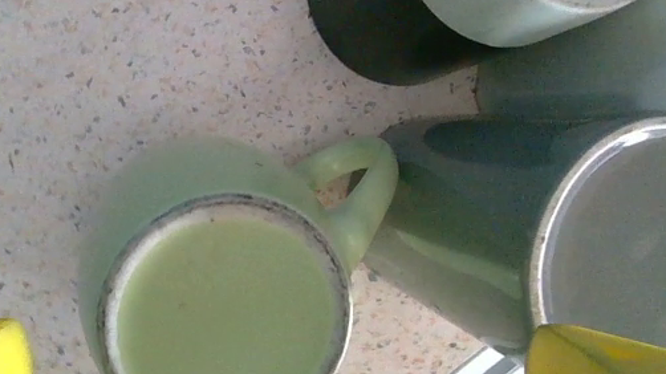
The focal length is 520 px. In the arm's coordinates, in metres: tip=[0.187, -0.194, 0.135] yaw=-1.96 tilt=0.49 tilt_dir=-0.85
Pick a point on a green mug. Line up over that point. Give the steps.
Green mug: at (214, 301)
Where the gripper would land: (252, 308)
Offset right in the image: about -0.008 m
Offset up in the image: about 0.002 m
Image right, in the arm's axes = (cos(yaw), sin(yaw)) = (cos(-1.96), sin(-1.96)) = (-0.379, -0.925)
Image up, in the arm's axes = (-sin(yaw), cos(yaw)) = (0.925, -0.379)
Move = offset right * image right + offset up * image up = -0.008 * (-0.379, -0.925) + 0.002 * (0.925, -0.379) = (0.005, 0.007) m
Target = tip + move = (0.187, -0.194) + (0.005, 0.007) = (0.192, -0.187) m
Length of the move = sqrt(0.005^2 + 0.007^2) = 0.009 m
Lined up before the move (within 0.02 m)? 0.009 < 0.02, so yes
